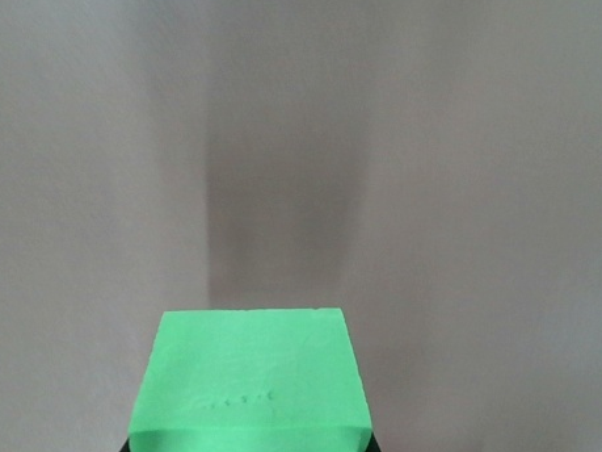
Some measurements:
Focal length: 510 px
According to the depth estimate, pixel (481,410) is 11 inches from the camera.
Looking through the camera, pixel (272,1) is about 8 inches away.
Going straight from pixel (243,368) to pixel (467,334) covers 7 inches.
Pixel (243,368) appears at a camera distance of 6 inches.
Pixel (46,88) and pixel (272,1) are 4 inches apart.
